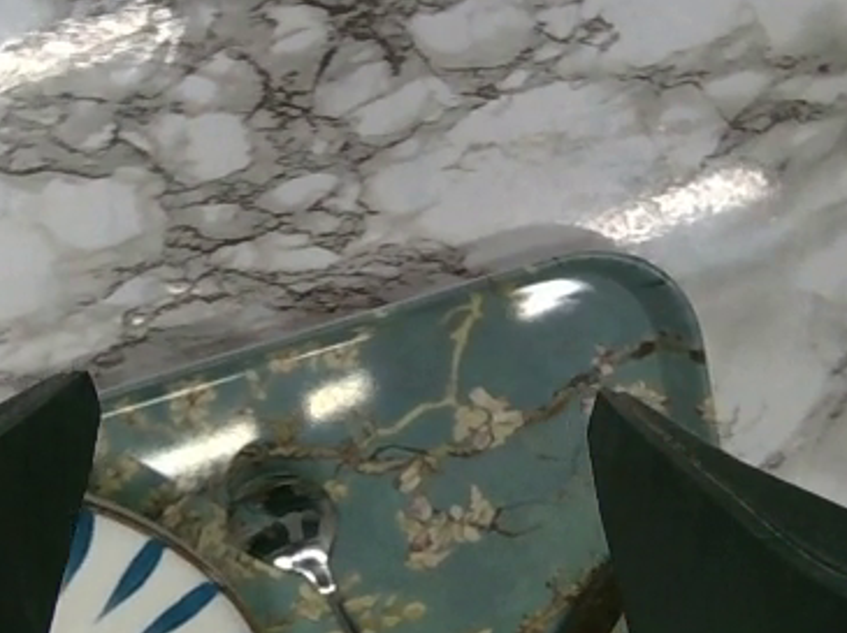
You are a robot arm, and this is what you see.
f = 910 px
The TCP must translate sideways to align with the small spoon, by one inch to the left.
